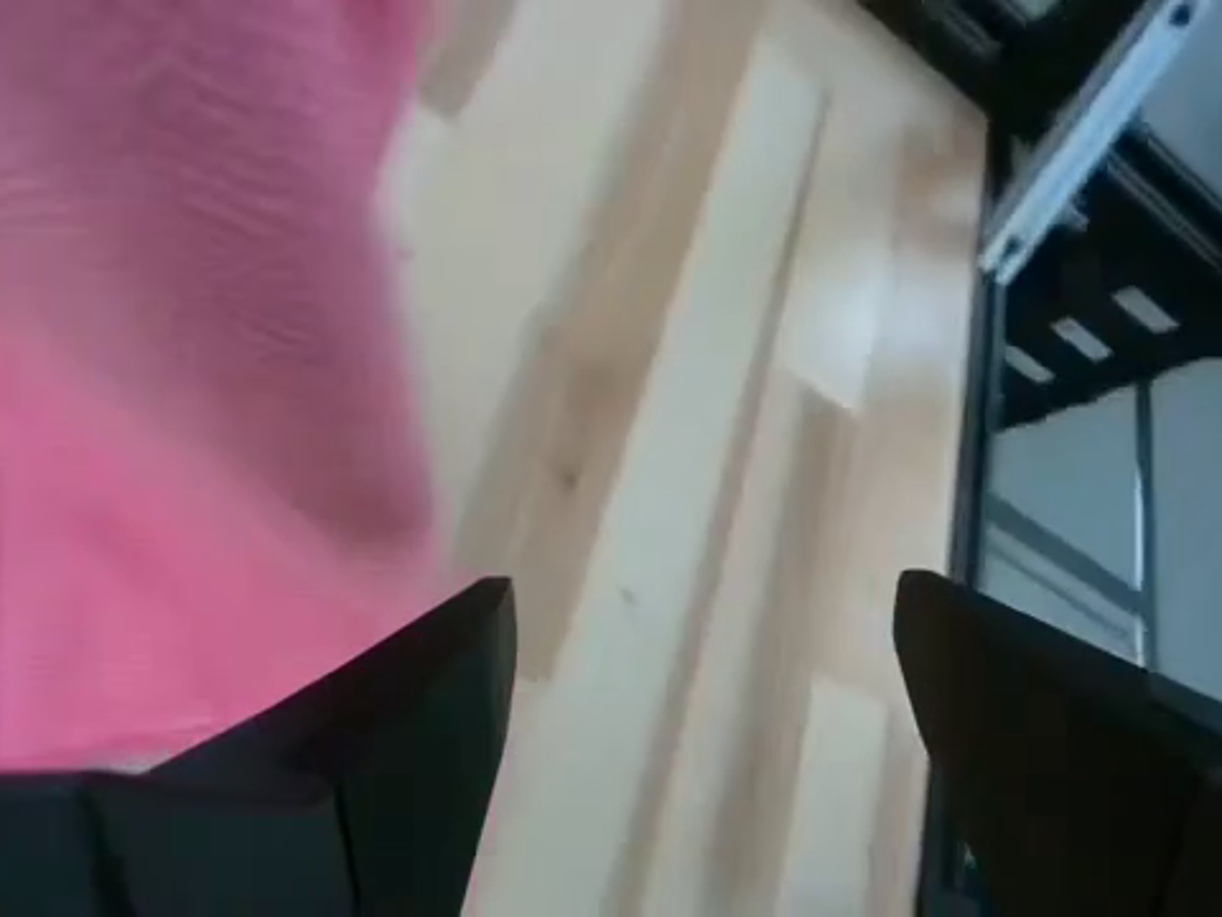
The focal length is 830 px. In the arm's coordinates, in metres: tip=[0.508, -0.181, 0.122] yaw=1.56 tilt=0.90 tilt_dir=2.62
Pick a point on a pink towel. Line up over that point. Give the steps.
Pink towel: pixel (136, 383)
Where the gripper would land: (417, 707)
Offset right in the image ≈ -0.075 m
Offset up in the image ≈ 0.067 m
Image right, in the arm's axes = (cos(yaw), sin(yaw)) = (cos(1.56), sin(1.56)) = (0.011, 1.000)
Image up, in the arm's axes = (-sin(yaw), cos(yaw)) = (-1.000, 0.011)
Move = offset right × image right + offset up × image up = -0.075 × (0.011, 1.000) + 0.067 × (-1.000, 0.011) = (-0.068, -0.074) m
Goal = tip + move = (0.508, -0.181) + (-0.068, -0.074) = (0.440, -0.255) m
Length of the move = √((-0.068)² + (-0.074)²) = 0.100 m
Already lined up (within 0.02 m)? 0.100 ≥ 0.02, so no
